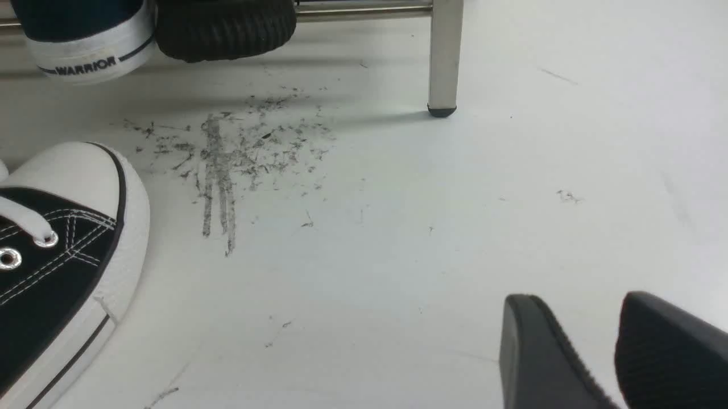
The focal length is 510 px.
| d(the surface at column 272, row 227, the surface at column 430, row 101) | 15.8 centimeters. |
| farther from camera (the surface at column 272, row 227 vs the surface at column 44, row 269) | The surface at column 272, row 227. |
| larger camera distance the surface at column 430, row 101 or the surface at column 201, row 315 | The surface at column 430, row 101. |
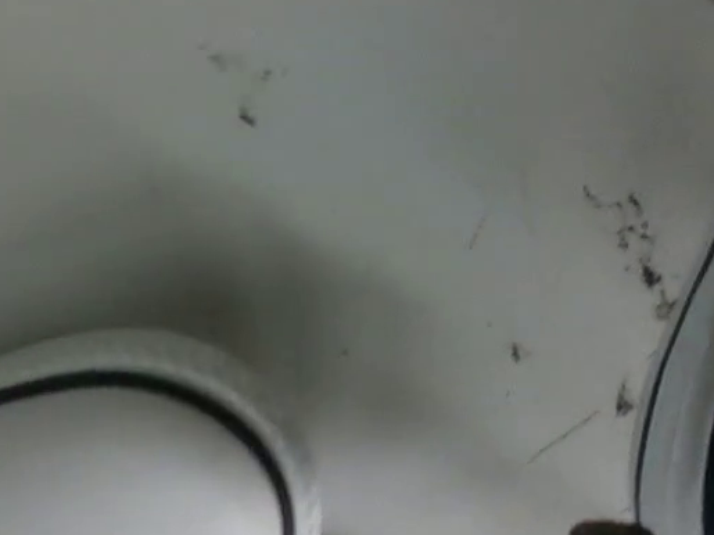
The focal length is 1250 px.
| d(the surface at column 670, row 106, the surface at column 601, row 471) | 8.1 centimeters. |
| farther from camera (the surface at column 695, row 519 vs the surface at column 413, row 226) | The surface at column 413, row 226. |
